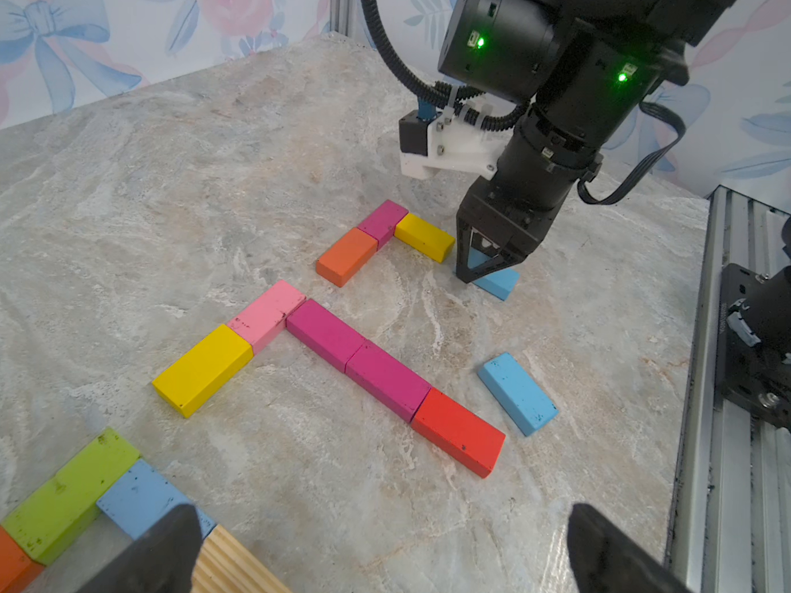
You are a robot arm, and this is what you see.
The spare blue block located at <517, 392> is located 22.2 centimeters from the end effector's fingertips.
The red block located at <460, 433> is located 18.1 centimeters from the end effector's fingertips.
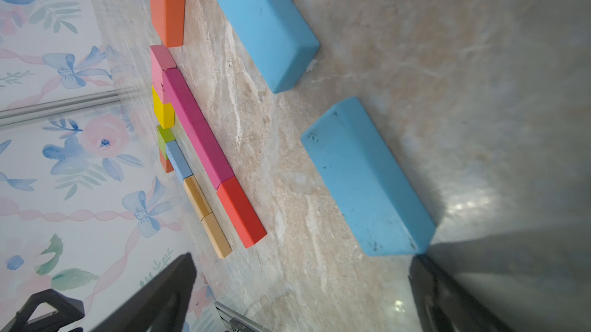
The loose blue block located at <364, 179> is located 4.3 centimeters from the end effector's fingertips.
